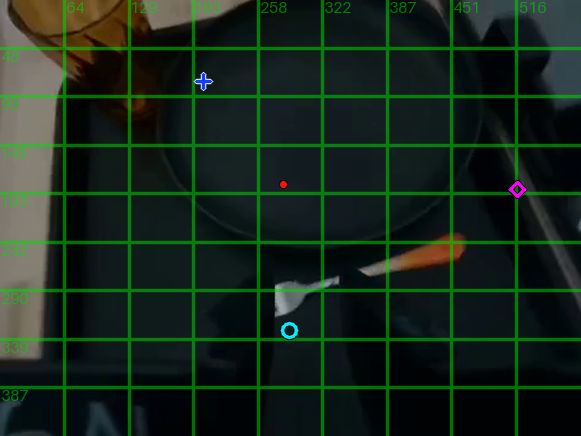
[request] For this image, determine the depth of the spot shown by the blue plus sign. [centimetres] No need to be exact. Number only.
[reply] 36
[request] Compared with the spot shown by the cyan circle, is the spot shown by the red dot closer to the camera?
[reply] no
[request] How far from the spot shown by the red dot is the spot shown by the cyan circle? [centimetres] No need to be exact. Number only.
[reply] 11
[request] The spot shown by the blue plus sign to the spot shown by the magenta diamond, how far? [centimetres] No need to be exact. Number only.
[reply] 28
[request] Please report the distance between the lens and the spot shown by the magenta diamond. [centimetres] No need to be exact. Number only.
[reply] 31
